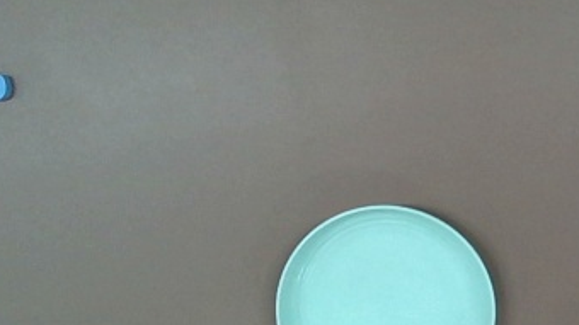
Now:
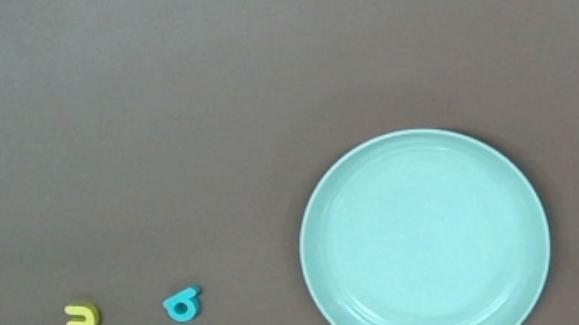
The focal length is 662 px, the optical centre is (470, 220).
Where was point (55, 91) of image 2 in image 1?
[72, 173]
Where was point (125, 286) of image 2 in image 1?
out of view
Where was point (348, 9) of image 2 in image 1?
[322, 105]
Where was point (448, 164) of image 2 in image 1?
[407, 236]
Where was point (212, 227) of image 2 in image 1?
[200, 290]
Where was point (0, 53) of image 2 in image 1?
[28, 141]
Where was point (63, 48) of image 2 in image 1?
[81, 137]
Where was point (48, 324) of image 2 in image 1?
out of view
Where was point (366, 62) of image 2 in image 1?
[337, 149]
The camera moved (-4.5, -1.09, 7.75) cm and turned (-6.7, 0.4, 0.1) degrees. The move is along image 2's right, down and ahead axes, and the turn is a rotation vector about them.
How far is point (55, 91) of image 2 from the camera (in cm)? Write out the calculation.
Match in image 1: (72, 173)
Lens distortion: small
Corrected for the turn = (72, 173) rotated by (6.7, -0.4, -0.1) degrees = (59, 95)
Parallax in x = 59 - 55 = 4 px, too small to triangulate
Depth: about 51.1 cm
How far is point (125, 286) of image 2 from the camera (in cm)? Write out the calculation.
Match in image 1: out of view, so can't triangulate
Depth: about 55.8 cm
